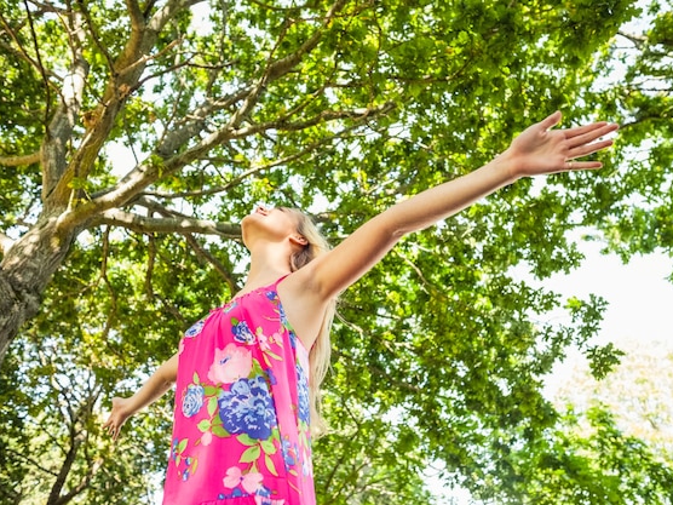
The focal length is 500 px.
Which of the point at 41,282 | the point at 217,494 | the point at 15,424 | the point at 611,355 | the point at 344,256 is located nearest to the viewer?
the point at 217,494

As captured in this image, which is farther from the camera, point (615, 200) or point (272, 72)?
point (615, 200)

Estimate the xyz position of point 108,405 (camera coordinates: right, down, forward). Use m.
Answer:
(-4.29, 2.87, 9.48)

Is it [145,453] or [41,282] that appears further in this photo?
[145,453]

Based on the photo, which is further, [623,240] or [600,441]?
[600,441]

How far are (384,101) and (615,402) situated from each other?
113ft

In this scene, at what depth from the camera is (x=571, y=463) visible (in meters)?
12.0

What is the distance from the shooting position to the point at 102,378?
30.4ft

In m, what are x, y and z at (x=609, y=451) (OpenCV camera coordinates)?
(7.15, 5.20, 13.15)

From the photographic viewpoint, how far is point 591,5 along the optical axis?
4204 mm

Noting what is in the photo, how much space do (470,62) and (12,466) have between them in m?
11.3

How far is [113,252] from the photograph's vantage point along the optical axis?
902 cm

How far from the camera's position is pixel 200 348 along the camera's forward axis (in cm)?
198

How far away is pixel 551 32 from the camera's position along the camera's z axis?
476 cm

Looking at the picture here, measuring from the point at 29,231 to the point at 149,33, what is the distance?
2432 mm

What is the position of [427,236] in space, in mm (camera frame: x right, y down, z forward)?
(1407, -242, 7731)

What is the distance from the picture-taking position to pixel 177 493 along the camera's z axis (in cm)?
161

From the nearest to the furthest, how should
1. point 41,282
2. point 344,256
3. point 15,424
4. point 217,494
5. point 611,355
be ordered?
point 217,494 < point 344,256 < point 41,282 < point 611,355 < point 15,424

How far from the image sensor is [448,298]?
652 centimetres

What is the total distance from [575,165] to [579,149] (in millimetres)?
71

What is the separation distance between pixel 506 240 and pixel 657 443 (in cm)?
2916

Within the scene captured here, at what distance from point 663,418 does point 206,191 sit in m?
35.4

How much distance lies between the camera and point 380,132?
6.37 m
